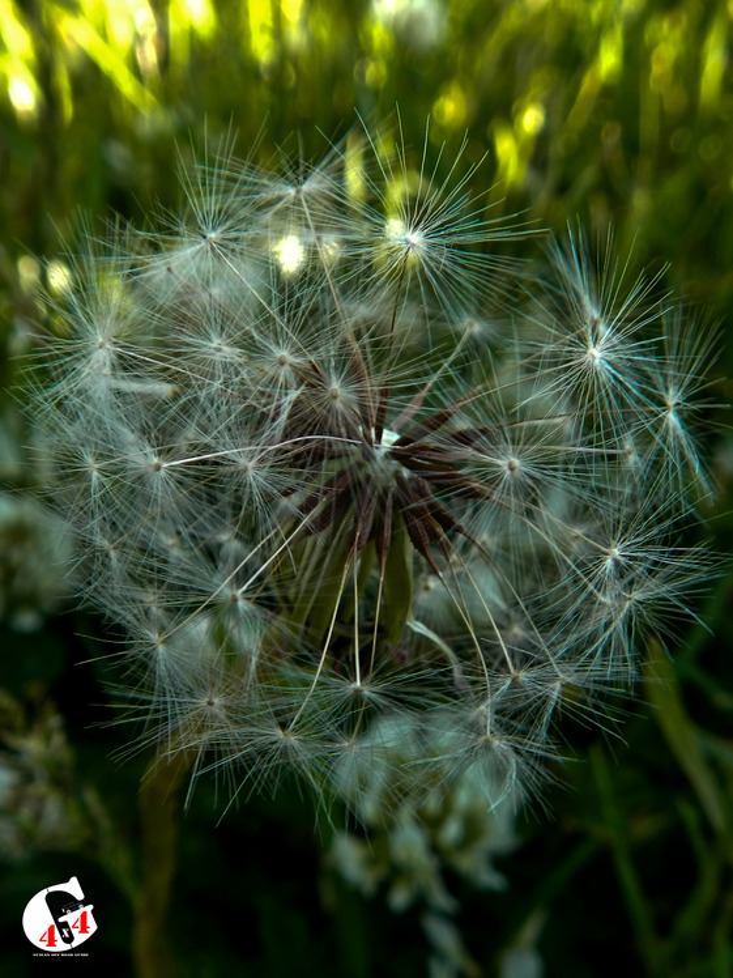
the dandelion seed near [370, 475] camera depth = 78 millimetres
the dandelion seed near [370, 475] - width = 43 millimetres
